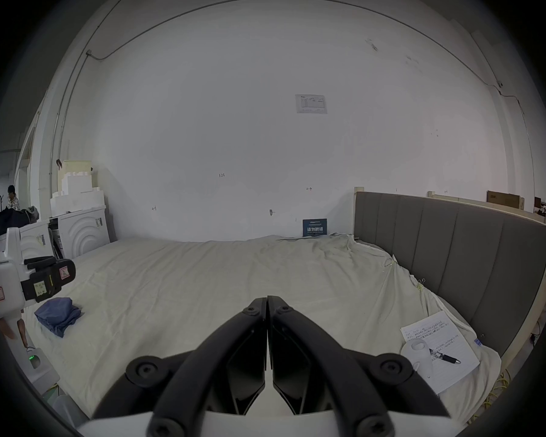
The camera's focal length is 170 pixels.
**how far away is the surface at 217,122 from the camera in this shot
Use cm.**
It's roughly 110.3 cm from the lens.

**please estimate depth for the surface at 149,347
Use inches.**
I'd say 10.6 in.

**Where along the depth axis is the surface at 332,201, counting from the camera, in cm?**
About 118.2 cm from the camera.

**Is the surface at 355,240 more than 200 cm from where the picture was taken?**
no

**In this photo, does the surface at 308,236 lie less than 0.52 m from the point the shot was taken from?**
no

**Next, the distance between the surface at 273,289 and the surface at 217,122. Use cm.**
About 117.3 cm apart.

